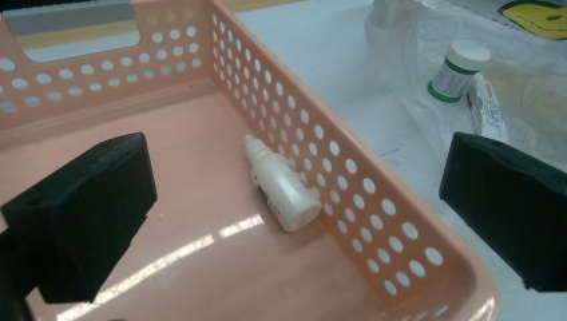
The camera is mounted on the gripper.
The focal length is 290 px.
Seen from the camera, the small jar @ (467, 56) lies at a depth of twenty-nine centimetres.
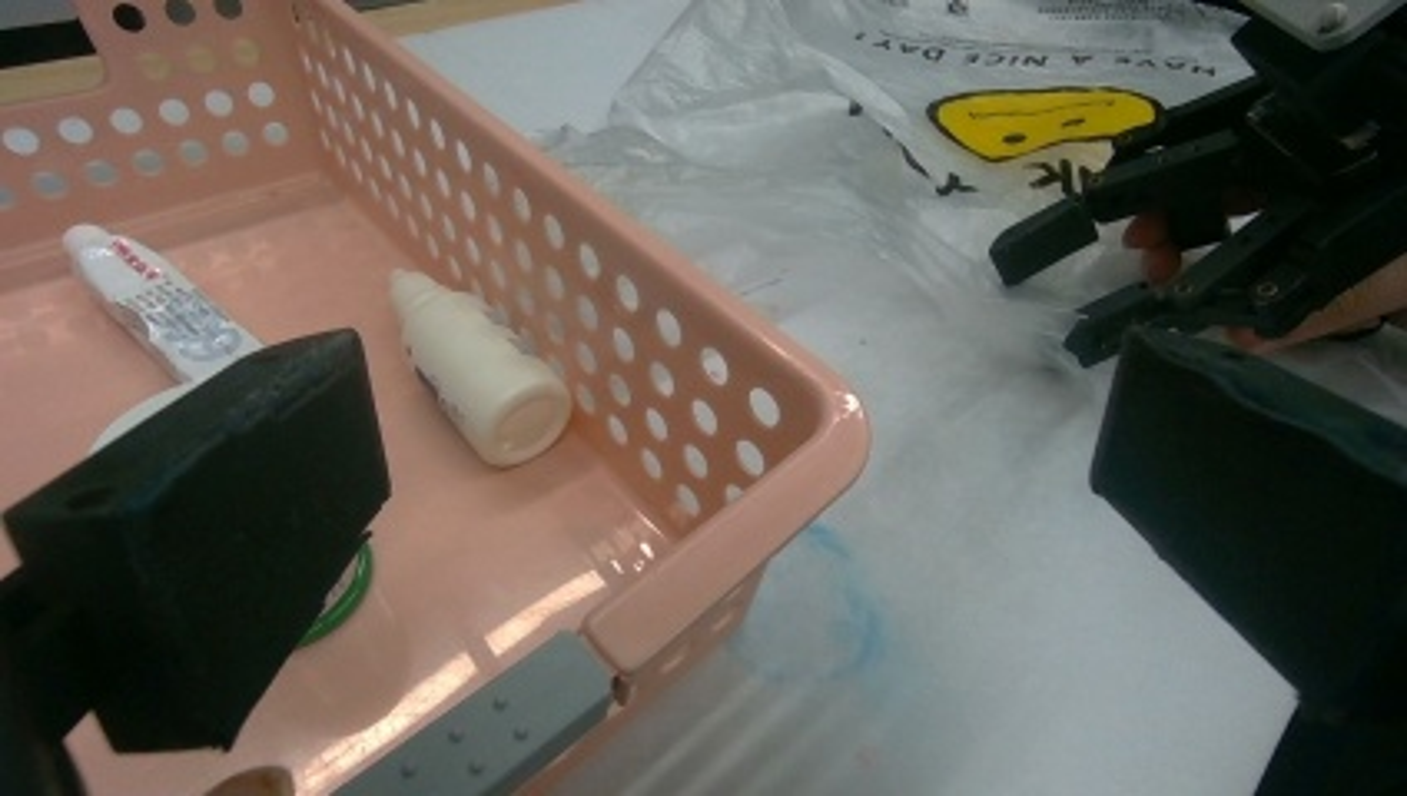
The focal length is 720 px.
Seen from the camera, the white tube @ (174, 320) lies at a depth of twenty-two centimetres.
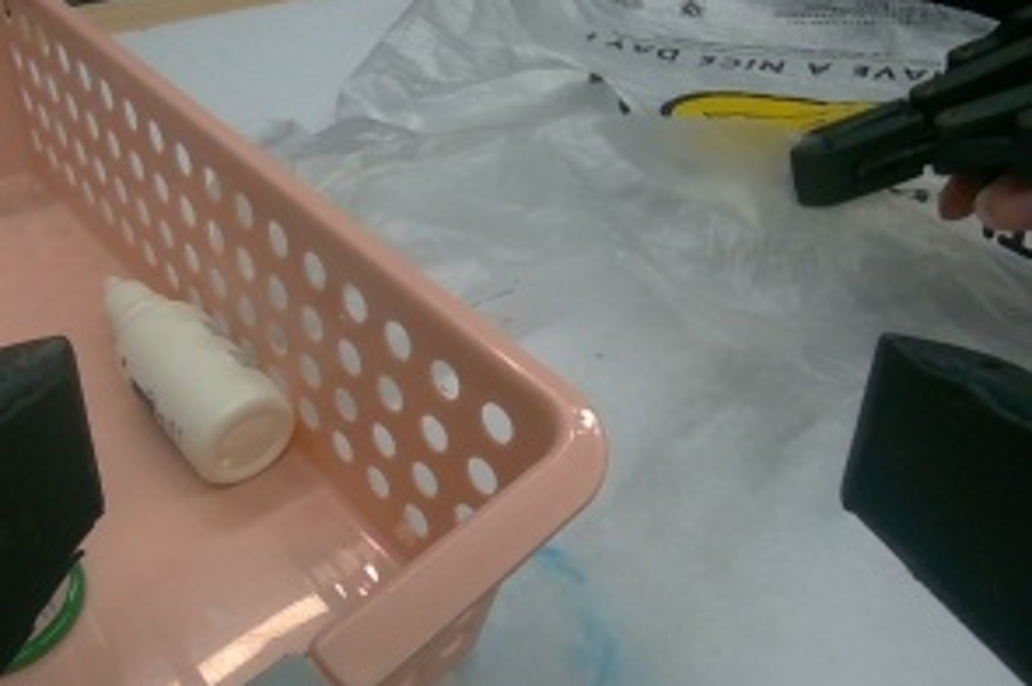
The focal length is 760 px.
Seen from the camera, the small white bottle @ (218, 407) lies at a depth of nineteen centimetres.
